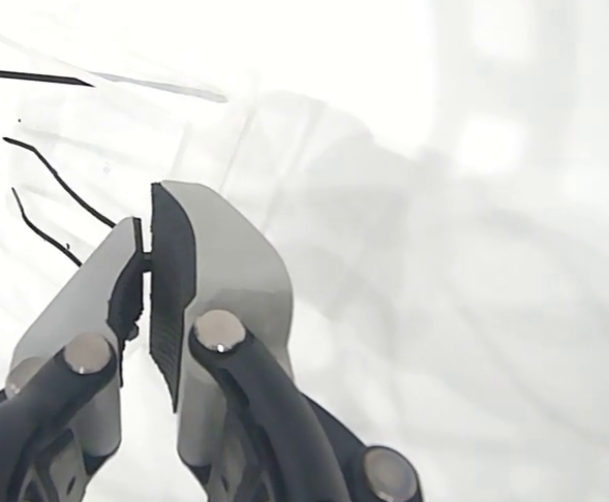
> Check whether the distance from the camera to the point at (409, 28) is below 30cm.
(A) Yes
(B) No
(A) Yes
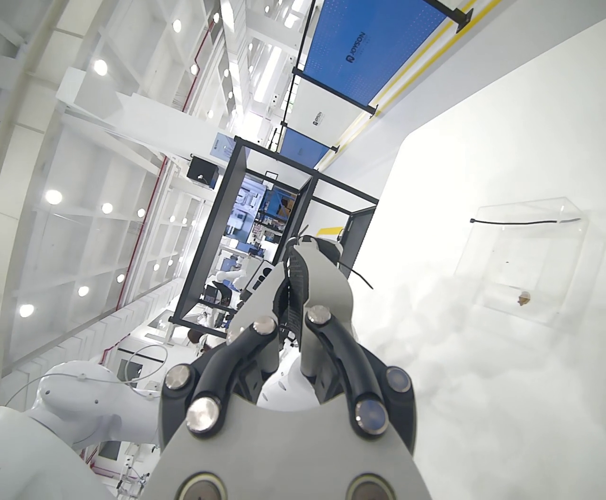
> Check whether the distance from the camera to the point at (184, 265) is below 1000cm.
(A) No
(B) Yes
(B) Yes
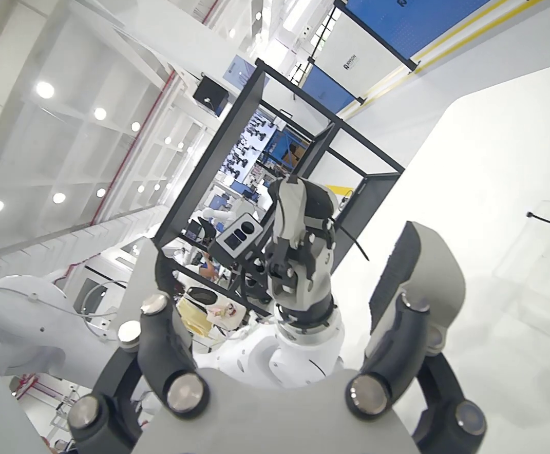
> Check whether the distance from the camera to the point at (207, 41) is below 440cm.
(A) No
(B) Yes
(B) Yes
